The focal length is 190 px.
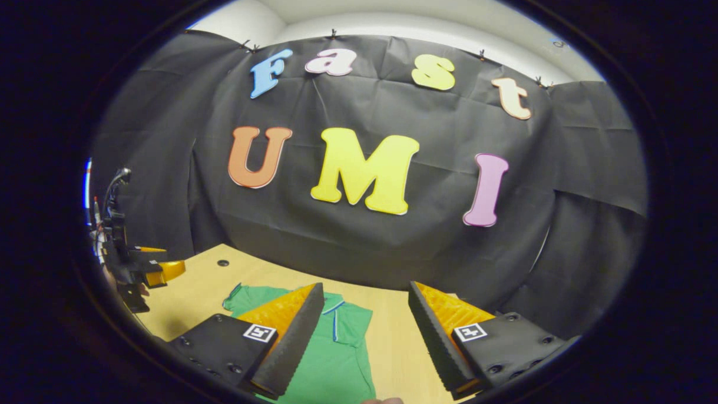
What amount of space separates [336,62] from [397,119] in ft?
1.508

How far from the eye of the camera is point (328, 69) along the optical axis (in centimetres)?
64.5

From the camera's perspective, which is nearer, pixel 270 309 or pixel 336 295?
pixel 270 309

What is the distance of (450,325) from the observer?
0.070m

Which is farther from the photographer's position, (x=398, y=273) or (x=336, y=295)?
(x=398, y=273)

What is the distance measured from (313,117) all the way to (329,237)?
536 millimetres

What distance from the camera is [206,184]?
62.2 cm

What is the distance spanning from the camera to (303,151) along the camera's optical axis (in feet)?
2.237

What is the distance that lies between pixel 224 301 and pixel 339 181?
2.037 feet

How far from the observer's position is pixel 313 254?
70.5 cm

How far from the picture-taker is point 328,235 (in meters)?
0.685

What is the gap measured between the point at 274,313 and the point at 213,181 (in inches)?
32.81

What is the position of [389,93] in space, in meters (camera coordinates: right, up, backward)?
(0.118, 0.488, -0.630)

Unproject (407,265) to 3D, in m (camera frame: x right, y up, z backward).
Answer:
(0.184, -0.277, -0.668)

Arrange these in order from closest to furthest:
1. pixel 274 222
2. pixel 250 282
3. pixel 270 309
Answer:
1. pixel 270 309
2. pixel 250 282
3. pixel 274 222

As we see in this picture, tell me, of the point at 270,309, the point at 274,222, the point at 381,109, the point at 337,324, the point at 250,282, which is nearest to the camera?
the point at 270,309

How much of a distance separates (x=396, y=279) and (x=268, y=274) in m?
0.507

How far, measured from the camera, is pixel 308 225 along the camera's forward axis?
27.24 inches

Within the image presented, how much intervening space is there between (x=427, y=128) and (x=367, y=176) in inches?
11.97

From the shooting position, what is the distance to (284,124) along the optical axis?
668 millimetres

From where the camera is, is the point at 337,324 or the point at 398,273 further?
the point at 398,273

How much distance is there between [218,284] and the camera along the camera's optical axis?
1.515 ft

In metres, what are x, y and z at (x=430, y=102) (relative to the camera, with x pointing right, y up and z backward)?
(0.279, 0.445, -0.610)
